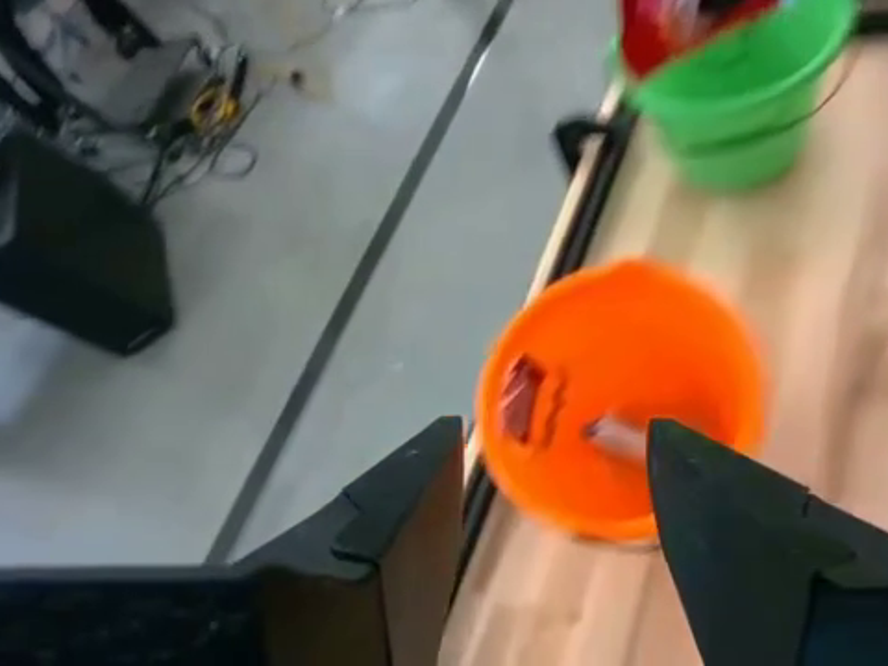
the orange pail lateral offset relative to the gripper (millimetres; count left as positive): -79
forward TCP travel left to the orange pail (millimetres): 329
